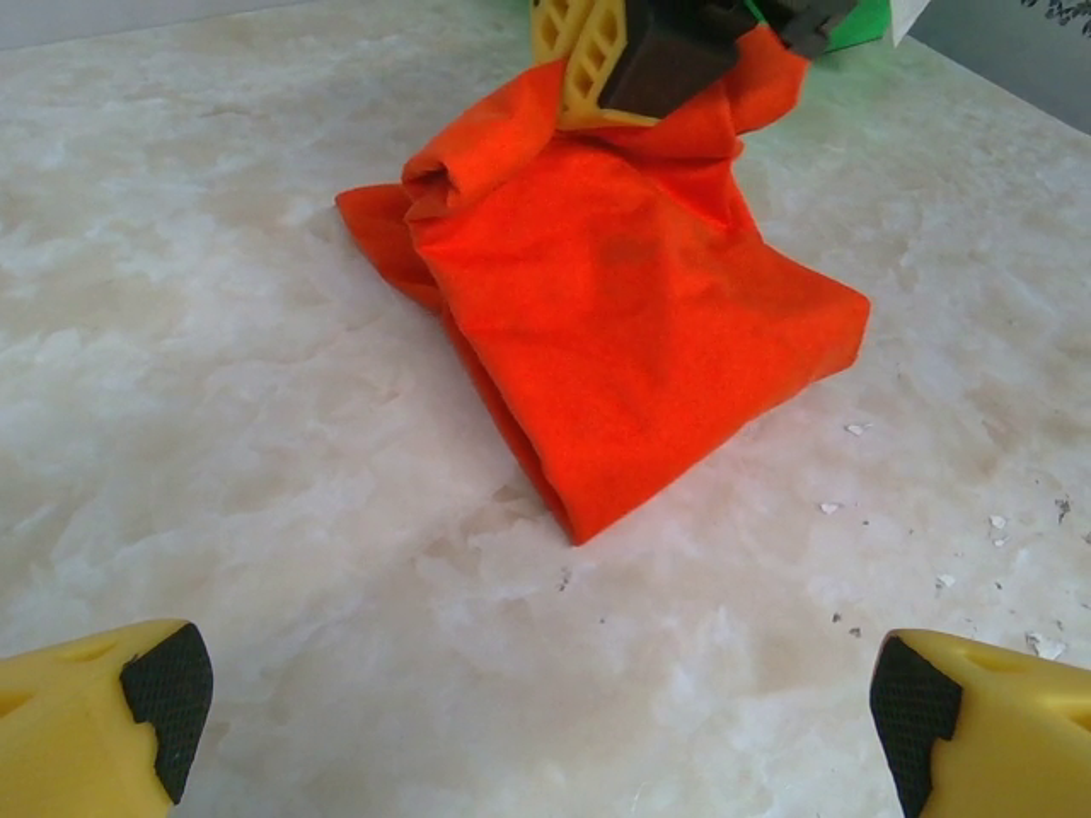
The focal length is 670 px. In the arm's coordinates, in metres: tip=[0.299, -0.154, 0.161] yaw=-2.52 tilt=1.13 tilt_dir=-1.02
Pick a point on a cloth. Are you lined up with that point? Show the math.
Cloth: pixel (597, 271)
Spot straight below the gripper: (468, 815)
Error right in the image ≈ 0.037 m
Error up in the image ≈ 0.195 m
Image right, in the arm's axes = (cos(yaw), sin(yaw)) = (cos(-2.52), sin(-2.52)) = (-0.813, -0.582)
Image up, in the arm's axes = (-sin(yaw), cos(yaw)) = (0.582, -0.813)
Move = error right × image right + error up × image up = 0.037 × (-0.813, -0.582) + 0.195 × (0.582, -0.813) = (0.083, -0.180) m
Goal = tip + move = (0.299, -0.154) + (0.083, -0.180) = (0.382, -0.334) m
Length of the move = √(0.083² + (-0.180)²) = 0.198 m
Lined up (within 0.02 m)? 0.198 ≥ 0.02, so no
